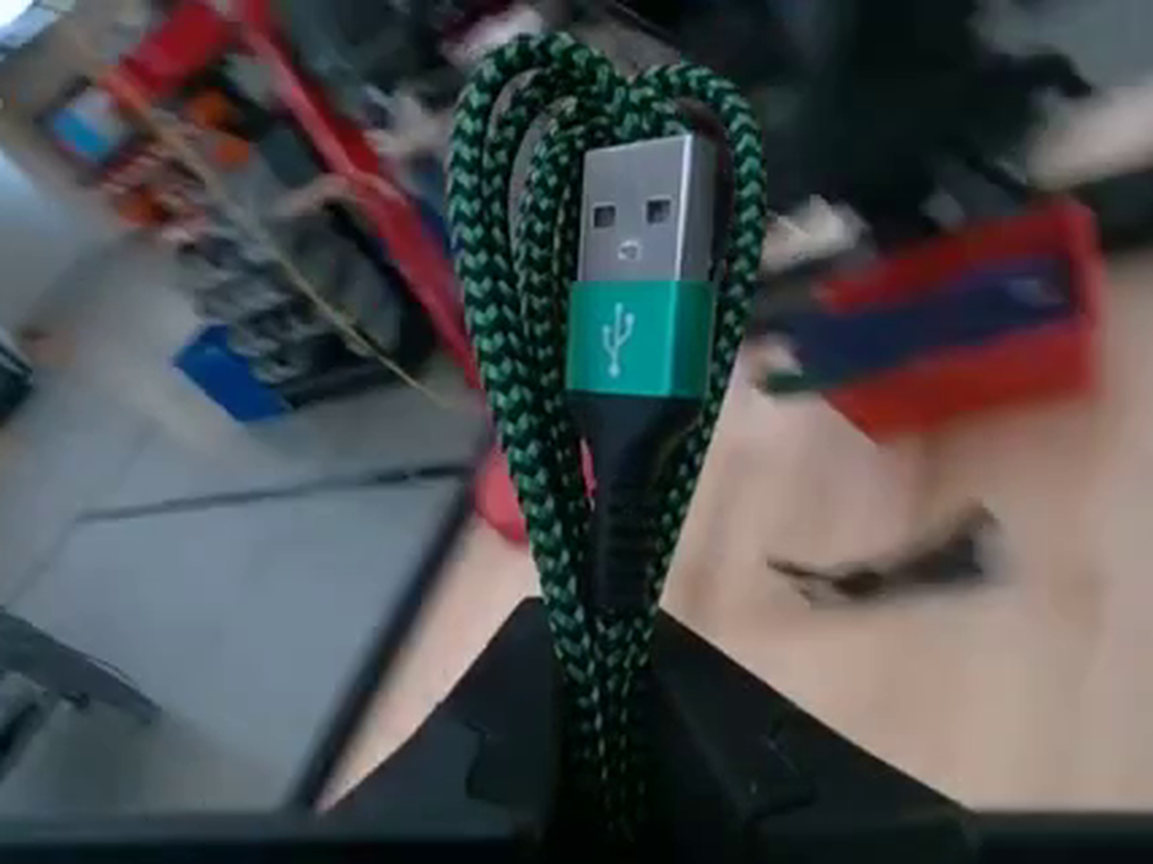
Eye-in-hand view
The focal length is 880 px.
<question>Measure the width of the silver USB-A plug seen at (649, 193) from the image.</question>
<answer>Approx. 0.012 m</answer>
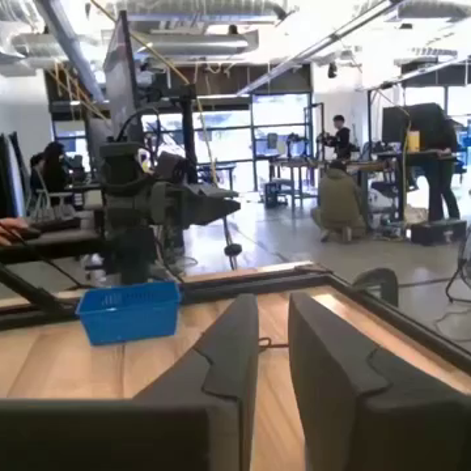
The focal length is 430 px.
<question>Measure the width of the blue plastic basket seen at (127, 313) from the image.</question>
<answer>Approx. 0.138 m</answer>
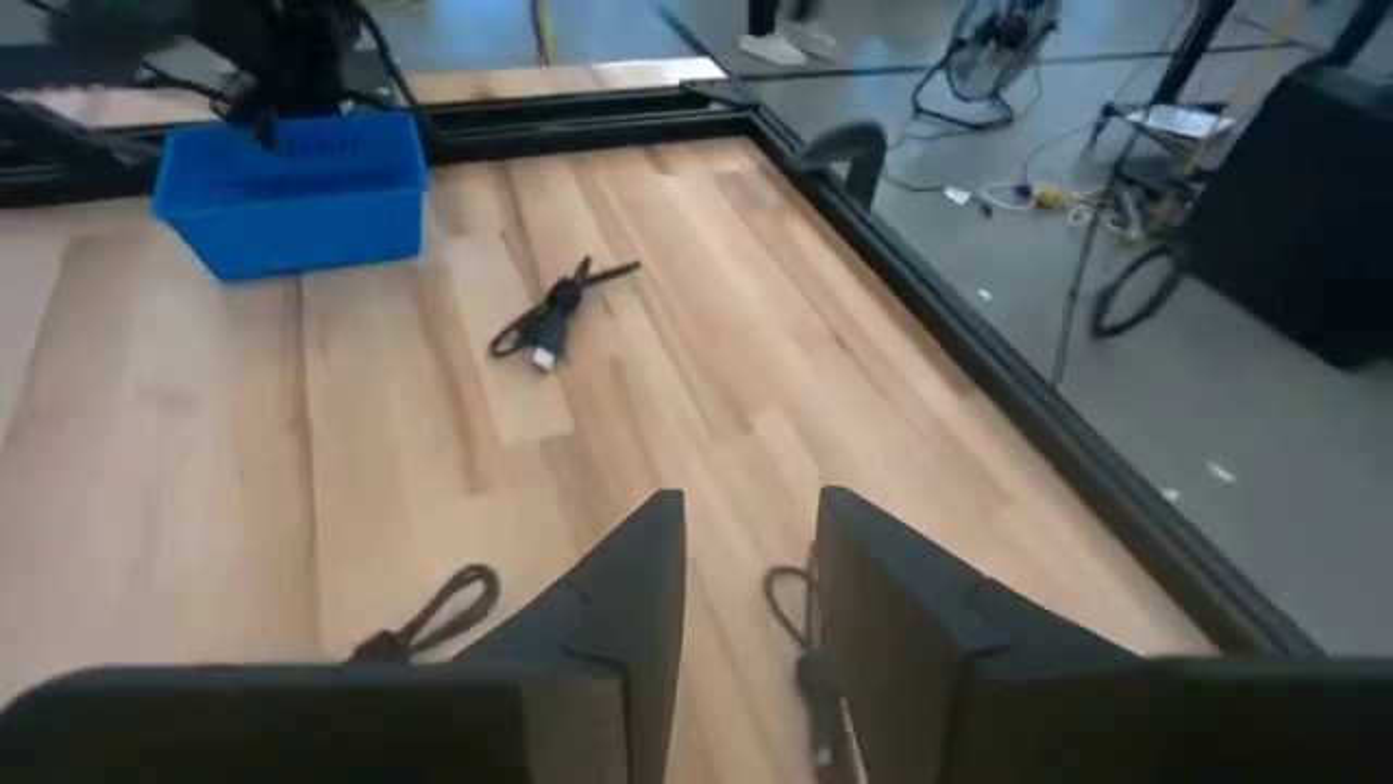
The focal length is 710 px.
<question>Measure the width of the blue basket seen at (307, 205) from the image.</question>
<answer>Approx. 0.153 m</answer>
